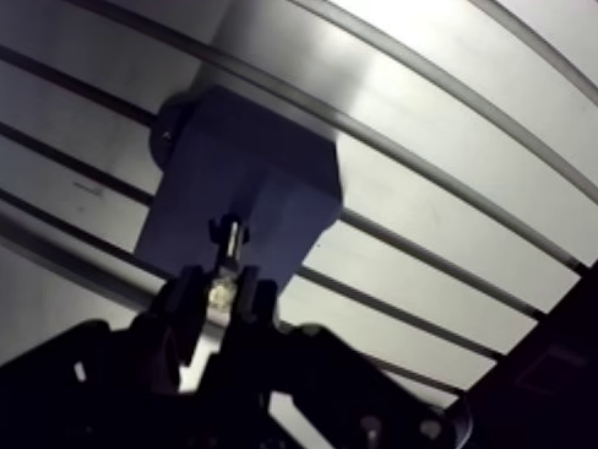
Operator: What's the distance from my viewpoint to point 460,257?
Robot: Approximately 297 millimeters.
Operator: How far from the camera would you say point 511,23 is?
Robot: Approximately 225 millimeters.
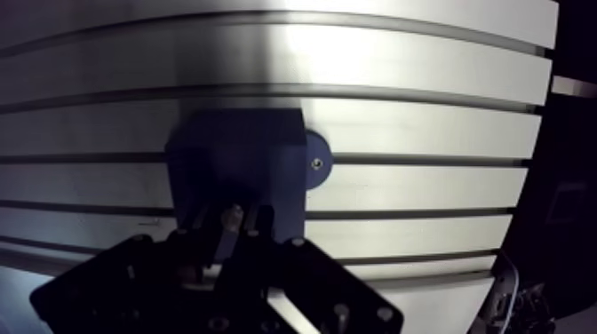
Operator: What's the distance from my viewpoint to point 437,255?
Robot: Approximately 300 millimeters.
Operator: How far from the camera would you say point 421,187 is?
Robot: Approximately 262 millimeters.
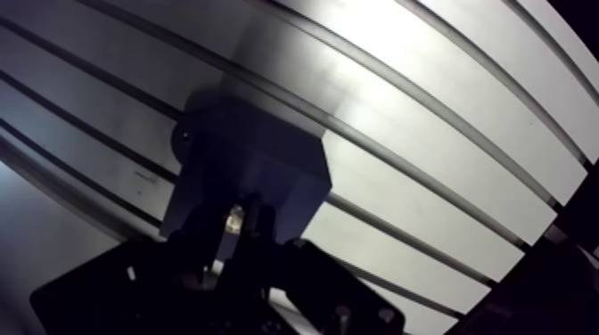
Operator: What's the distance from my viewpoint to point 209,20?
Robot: Approximately 208 millimeters.
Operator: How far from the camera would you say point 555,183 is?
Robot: Approximately 238 millimeters.
